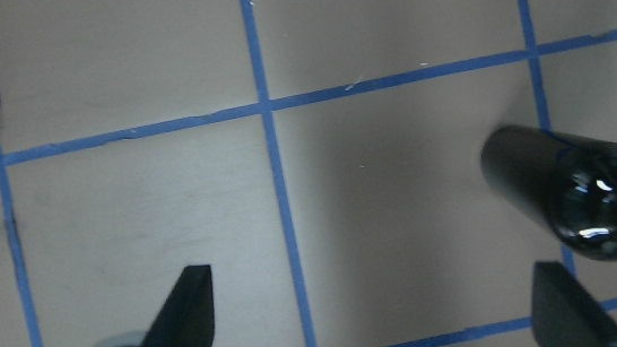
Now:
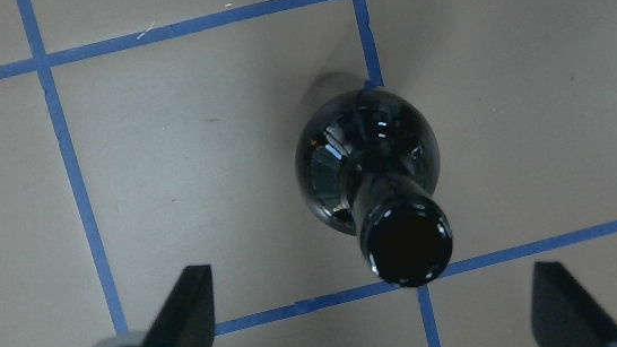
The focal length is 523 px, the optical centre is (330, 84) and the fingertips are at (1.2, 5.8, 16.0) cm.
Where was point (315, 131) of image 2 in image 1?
[559, 176]
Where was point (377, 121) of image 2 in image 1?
out of view
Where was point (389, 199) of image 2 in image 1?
out of view
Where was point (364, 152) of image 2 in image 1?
[616, 191]
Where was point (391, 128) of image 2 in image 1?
out of view
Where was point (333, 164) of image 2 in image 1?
[586, 201]
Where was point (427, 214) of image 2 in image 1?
out of view
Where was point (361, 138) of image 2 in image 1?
[609, 181]
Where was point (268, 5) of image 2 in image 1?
[457, 65]
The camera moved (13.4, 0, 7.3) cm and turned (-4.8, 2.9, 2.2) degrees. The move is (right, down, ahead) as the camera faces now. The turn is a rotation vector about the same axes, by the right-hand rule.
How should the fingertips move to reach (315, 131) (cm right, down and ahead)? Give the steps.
Match in image 1: (559, 176)
Lens distortion: small
With the camera's turn undone = (559, 176) rotated by (4.8, -2.9, -2.2) degrees = (528, 122)
Disparity in x = 528 - 315 = 213 px
Pixels from centre = 528 - 330 = 198 px
Depth = (focal length × move right - pixels from centre × move ahead) / disparity = (523 × 13.4 - 198 × 7.3) / 213 = (7008.2 - 1445.4) / 213 = 5562.8 / 213 = 26.1 cm
Right of the camera = (x - centre x) × depth / focal length = (315 - 330) × 26.1 / 523 = -0.7 cm
Down from the camera = (y - centre y) × depth / focal length = (131 - 84) × 26.1 / 523 = 2.3 cm
From the fingertips = (right, down, depth) - fingertips = (-0.7, 2.3, 26.1) - (1.2, 5.8, 16.0) = (-1.9, -3.5, 10.1) cm
Is that point where the fingertips would close? no
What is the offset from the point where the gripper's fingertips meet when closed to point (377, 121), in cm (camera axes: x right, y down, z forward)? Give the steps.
Match in image 1: out of view, so can't triangulate
Depth ≈ 24.7 cm
Right of the camera = (x - centre x) × depth / focal length = (377 - 330) × 24.7 / 523 = 2.2 cm
Down from the camera = (y - centre y) × depth / focal length = (121 - 84) × 24.7 / 523 = 1.7 cm
From the fingertips = (right, down, depth) - fingertips = (2.2, 1.7, 24.7) - (1.2, 5.8, 16.0) = (1.0, -4.1, 8.7) cm
Is that point where the fingertips would close? no
